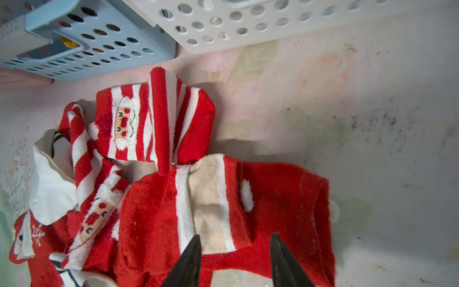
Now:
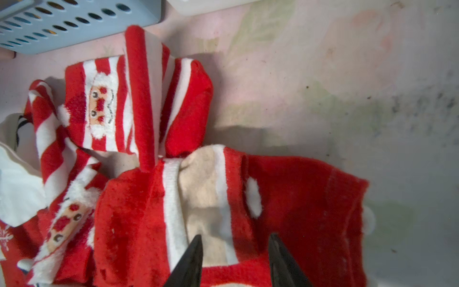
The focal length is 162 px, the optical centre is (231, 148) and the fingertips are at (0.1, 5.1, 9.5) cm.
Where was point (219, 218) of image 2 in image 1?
[219, 212]
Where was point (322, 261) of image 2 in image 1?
[299, 243]
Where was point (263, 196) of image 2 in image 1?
[254, 194]
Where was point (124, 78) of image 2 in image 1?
[146, 102]
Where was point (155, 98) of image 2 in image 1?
[171, 118]
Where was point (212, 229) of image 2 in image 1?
[214, 221]
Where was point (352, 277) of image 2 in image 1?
[320, 254]
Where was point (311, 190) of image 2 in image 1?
[289, 188]
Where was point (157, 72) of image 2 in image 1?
[173, 99]
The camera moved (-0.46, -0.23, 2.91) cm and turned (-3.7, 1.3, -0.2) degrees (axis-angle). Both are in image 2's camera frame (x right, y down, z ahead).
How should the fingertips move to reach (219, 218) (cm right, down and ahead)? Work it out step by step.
Match in image 1: (219, 212)
Lens distortion: small
Corrected for the turn = (219, 212) rotated by (3.7, -1.3, 0.2) degrees = (215, 200)
Shift in y = 200 - 218 = -18 px
Pixels from centre = 200 - 148 = 52 px
Depth = (focal length · move down - pixels from centre · move ahead) / shift = (162 · (-0.23) - 52 · 2.91) / (-18) = (-37.26 - 151.32) / (-18) = -188.58 / (-18) = 10.5 cm
Right of the camera ≈ -0.8 cm
Down from the camera ≈ 4.2 cm
Offset = (right, down, depth) - fingertips = (-0.8, 4.2, 10.5) - (0.1, 5.1, 9.5) = (-0.9, -0.9, 1.0) cm
Between the fingers? maybe
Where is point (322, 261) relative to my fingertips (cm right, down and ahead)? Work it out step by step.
Match in image 1: (299, 243)
Lens distortion: small
Corrected for the turn = (299, 243) rotated by (3.7, -1.3, 0.2) degrees = (292, 229)
Shift in y = 229 - 261 = -32 px
Pixels from centre = 229 - 148 = 81 px
Depth = (focal length · move down - pixels from centre · move ahead) / shift = (162 · (-0.23) - 81 · 2.91) / (-32) = (-37.26 - 235.71) / (-32) = -272.97 / (-32) = 8.5 cm
Right of the camera ≈ 4.8 cm
Down from the camera ≈ 5.6 cm
Offset = (right, down, depth) - fingertips = (4.8, 5.6, 8.5) - (0.1, 5.1, 9.5) = (4.7, 0.5, -1.0) cm
Between the fingers? maybe
